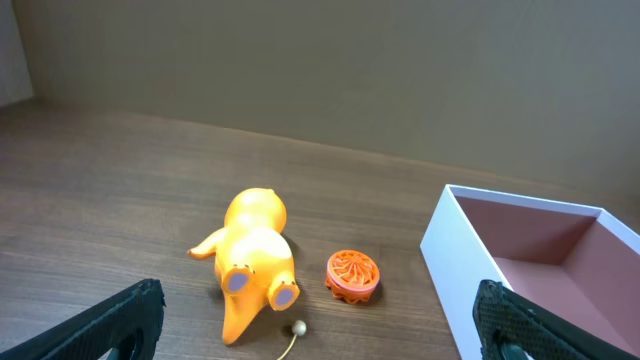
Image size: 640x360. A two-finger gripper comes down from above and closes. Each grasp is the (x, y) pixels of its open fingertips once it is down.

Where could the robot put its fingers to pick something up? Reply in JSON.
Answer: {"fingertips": [[315, 270], [385, 294]]}

